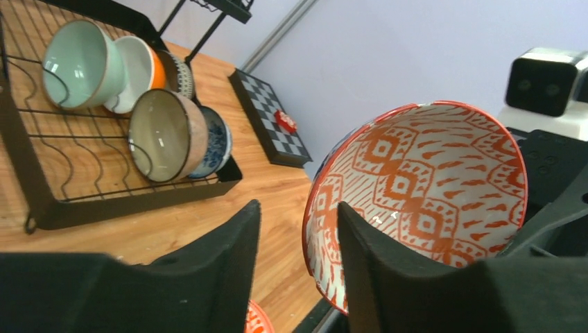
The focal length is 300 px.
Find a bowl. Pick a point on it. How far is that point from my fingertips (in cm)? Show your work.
Where the fingertips would meet: pixel (297, 207), depth: about 14.9 cm
Bowl: pixel (425, 170), depth: about 16.3 cm
Forward = object depth - fingertip depth = 16.3 - 14.9 = 1.4 cm
Right of the fingertips: about 7.0 cm
Down from the fingertips: about -1.8 cm
Distance = sqrt(forward^2 + right^2 + down^2) = sqrt(1.4^2 + 7.0^2 + (-1.8)^2) = 7.4 cm
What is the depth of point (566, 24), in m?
0.629
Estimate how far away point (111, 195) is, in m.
0.389
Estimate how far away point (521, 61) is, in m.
0.216
